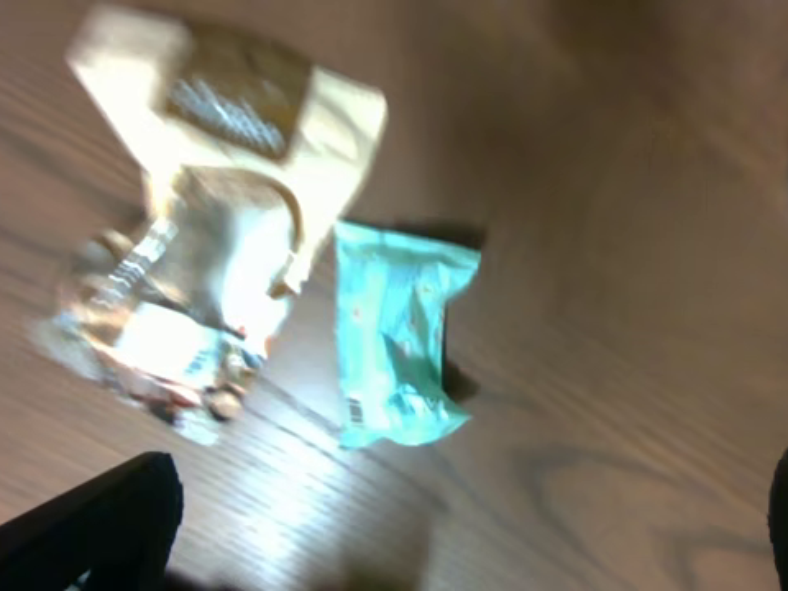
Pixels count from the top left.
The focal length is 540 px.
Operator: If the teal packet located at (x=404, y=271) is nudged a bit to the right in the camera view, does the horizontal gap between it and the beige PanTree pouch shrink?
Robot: no
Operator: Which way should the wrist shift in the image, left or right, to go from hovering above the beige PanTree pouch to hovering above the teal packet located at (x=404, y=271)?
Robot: right
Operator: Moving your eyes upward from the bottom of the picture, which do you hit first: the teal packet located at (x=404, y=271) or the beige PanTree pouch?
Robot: the teal packet
